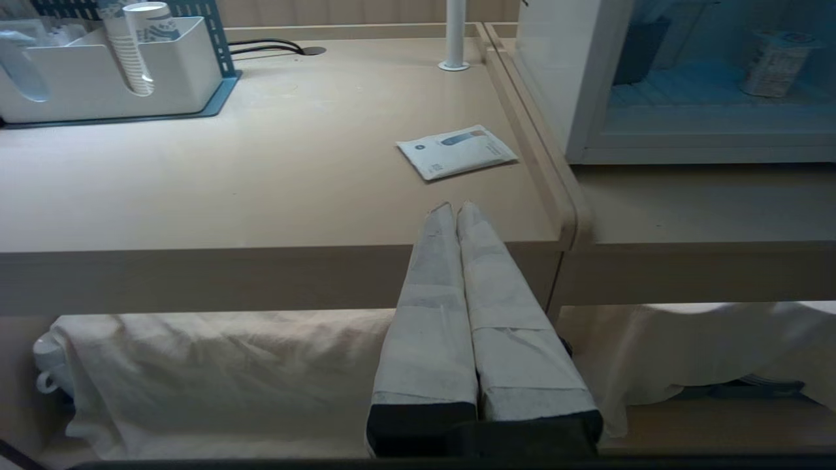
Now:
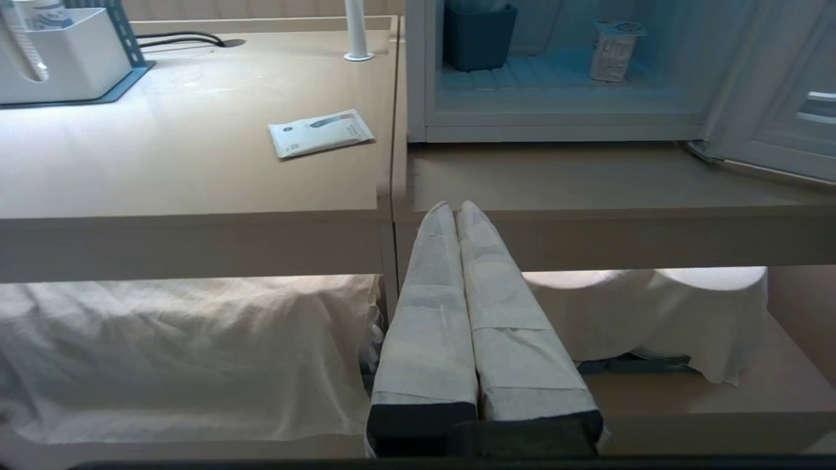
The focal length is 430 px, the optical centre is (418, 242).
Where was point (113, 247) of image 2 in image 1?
[259, 280]
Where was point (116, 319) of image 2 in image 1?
[205, 341]
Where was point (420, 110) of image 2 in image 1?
[584, 131]
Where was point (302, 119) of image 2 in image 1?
[429, 136]
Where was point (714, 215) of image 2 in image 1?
out of view
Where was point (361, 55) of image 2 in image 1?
[457, 64]
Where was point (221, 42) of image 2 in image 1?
[300, 49]
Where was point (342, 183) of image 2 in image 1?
[505, 210]
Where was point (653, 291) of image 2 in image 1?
[778, 316]
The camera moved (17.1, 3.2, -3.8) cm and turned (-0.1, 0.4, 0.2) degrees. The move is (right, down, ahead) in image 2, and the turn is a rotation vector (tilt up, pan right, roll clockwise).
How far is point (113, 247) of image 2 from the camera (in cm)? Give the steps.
Same point in image 1: (259, 280)
Lens distortion: small
Without the rotation = (259, 280) rotated by (0.1, -0.4, -0.2) degrees = (256, 280)
Shift in x = 256 - 113 = 143 px
Pixels from centre = 256 - 418 = -162 px
Depth = (focal length * move right - pixels from centre * move ahead) / shift = (430 * 17.1 - (-162) * (-3.8)) / 143 = (7353 - 615.6) / 143 = 6737.4 / 143 = 47.1 cm
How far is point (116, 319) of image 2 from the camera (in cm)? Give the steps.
Same point in image 1: (205, 341)
Lens distortion: small
Without the rotation = (205, 341) rotated by (0.1, -0.4, -0.2) degrees = (202, 341)
Shift in x = 202 - 116 = 86 px
Pixels from centre = 202 - 418 = -216 px
Depth = (focal length * move right - pixels from centre * move ahead) / shift = (430 * 17.1 - (-216) * (-3.8)) / 86 = (7353 - 820.8) / 86 = 6532.2 / 86 = 76.0 cm
